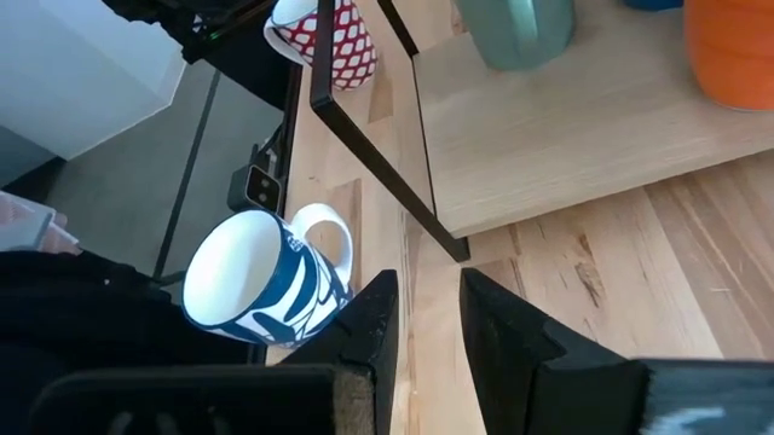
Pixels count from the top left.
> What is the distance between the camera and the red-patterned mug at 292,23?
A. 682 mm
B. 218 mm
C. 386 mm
C
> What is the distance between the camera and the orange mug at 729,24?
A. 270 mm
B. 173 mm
B
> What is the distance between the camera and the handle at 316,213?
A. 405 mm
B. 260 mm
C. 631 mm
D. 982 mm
B
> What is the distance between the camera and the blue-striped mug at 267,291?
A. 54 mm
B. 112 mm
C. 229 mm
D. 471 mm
C
